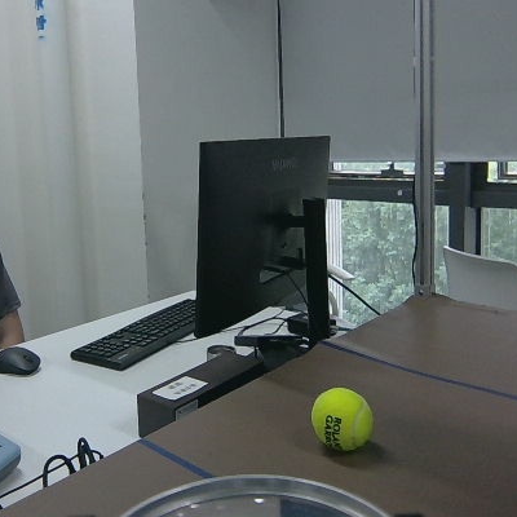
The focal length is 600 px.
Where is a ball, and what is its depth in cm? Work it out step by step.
Position in the image: (340, 414)
Opposite edges: (342, 388), (342, 450)
Apparent size = 450 - 388 = 62 px
Real size: about 6.6 cm
Distance = focal length * real size / apparent size = 600 * 6.6 / 62 = 63.9 cm
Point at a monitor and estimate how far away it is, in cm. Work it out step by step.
Position in the image: (263, 188)
Opposite edges: (261, 138), (261, 309)
Apparent size = 309 - 138 = 171 px
Real size: about 31.9 cm
Distance = focal length * real size / apparent size = 600 * 31.9 / 171 = 111.9 cm
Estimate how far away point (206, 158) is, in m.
0.93
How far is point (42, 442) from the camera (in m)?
0.92
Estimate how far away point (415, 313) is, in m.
1.15
